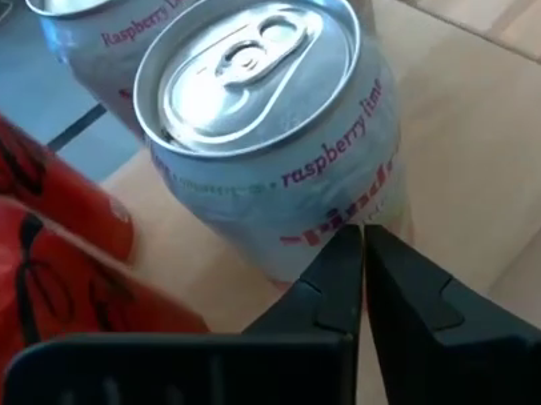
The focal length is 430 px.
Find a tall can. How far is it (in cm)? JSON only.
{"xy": [265, 104], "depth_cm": 9.4}
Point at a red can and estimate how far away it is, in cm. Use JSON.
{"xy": [5, 281], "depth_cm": 9.2}
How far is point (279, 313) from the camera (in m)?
0.06
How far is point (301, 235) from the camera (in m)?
0.11
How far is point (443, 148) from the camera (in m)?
0.21
